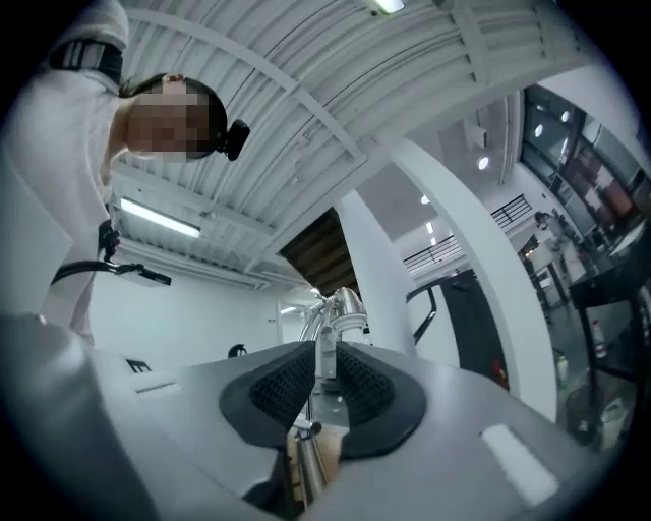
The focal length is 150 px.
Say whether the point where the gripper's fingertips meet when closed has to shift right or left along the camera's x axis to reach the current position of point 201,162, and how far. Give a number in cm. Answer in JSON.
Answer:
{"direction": "left", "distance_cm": 133.0}

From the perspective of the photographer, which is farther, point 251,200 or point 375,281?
point 251,200

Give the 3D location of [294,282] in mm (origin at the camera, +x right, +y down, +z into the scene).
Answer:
(-696, 399, 3292)

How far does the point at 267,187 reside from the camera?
5.523 feet

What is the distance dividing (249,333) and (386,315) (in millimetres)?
2602

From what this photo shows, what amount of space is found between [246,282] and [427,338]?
3103 millimetres

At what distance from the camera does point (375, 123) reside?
1203mm

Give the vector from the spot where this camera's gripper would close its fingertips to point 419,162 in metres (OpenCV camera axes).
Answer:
(0.720, -0.833, 0.837)

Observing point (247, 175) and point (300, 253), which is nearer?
point (247, 175)

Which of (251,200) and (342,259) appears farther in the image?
(342,259)

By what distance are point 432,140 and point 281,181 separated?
4.19 meters

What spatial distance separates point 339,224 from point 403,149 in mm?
1231

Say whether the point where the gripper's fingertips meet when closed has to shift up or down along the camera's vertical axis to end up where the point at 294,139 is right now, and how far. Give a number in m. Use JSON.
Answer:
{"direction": "up", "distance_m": 1.276}

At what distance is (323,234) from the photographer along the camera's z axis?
2.29 meters

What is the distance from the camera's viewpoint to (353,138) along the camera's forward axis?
134.1cm

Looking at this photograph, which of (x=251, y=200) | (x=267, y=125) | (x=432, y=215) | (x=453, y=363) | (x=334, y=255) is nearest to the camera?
(x=453, y=363)

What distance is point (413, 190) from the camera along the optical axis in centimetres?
410.6

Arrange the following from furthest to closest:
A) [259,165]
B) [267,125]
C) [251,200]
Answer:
1. [251,200]
2. [259,165]
3. [267,125]

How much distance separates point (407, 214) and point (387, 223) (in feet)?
2.62

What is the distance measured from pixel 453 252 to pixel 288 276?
557.4 centimetres

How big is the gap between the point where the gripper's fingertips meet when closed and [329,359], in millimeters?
2338

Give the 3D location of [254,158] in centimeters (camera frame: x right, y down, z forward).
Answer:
(-75.4, -111.6, 134.5)

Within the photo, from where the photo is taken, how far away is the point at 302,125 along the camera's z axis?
1158 mm

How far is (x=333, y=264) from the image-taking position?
2.53 meters

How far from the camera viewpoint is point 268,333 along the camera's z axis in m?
2.94

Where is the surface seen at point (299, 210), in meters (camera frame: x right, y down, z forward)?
(-0.341, -0.685, 1.872)

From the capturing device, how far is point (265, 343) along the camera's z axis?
2.79 meters
